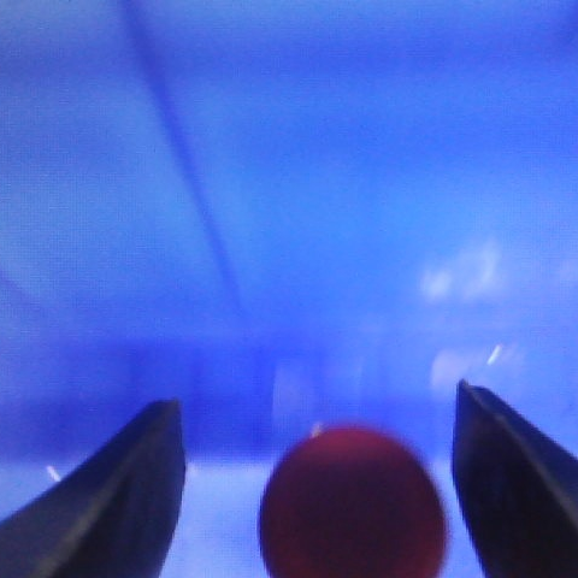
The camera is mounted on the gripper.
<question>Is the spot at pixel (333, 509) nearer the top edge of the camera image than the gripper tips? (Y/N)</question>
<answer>N</answer>
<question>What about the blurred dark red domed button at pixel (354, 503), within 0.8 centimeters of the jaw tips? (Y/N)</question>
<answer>N</answer>
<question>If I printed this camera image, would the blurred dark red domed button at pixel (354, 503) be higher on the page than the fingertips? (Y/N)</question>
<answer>N</answer>
